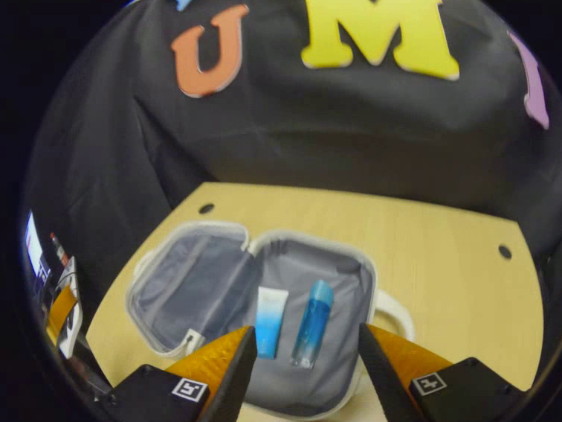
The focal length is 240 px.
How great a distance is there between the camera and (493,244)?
37.3 centimetres

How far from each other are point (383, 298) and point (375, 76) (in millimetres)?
507

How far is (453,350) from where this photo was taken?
0.713 feet

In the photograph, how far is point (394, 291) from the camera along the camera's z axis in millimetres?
346

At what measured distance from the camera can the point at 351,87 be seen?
1.444 feet

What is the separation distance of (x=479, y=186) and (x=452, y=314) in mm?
407

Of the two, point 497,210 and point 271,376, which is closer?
point 271,376

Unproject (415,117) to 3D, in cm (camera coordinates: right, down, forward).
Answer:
(30.0, -25.4, 42.9)

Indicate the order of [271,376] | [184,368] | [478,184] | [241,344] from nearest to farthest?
[184,368] < [241,344] < [271,376] < [478,184]

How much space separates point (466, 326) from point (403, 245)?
23.8 centimetres

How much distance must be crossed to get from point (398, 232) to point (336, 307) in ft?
0.867

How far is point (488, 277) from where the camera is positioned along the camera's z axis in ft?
1.006

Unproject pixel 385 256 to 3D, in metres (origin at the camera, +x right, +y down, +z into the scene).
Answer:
(0.206, 0.101, 0.419)

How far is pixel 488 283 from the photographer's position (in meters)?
0.296

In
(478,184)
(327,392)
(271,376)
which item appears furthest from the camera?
(478,184)

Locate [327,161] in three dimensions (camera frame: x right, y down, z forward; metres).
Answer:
(0.119, -0.150, 0.590)

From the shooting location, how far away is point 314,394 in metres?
0.213

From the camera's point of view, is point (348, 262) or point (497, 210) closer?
point (348, 262)

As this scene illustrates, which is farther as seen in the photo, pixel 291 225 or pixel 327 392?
pixel 291 225

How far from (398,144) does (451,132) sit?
0.144m

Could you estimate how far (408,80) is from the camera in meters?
0.383

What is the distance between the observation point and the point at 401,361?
8.4 cm

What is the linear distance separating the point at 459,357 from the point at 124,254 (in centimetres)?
96.7
